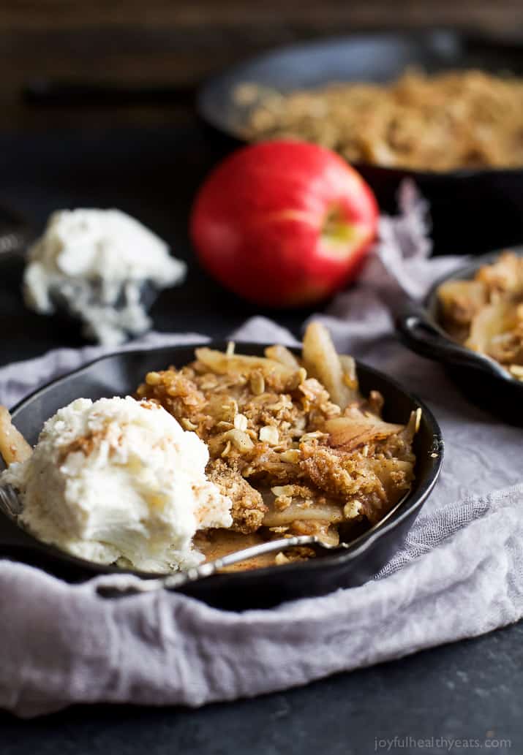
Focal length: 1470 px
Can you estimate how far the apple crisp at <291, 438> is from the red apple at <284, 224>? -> 18.4 cm
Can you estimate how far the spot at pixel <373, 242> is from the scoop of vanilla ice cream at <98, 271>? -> 14.2 cm
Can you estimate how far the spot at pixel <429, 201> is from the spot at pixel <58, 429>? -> 29.8 cm
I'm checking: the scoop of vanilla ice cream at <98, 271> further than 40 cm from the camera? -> yes
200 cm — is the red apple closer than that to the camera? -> yes
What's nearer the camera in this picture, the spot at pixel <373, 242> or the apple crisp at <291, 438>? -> the apple crisp at <291, 438>
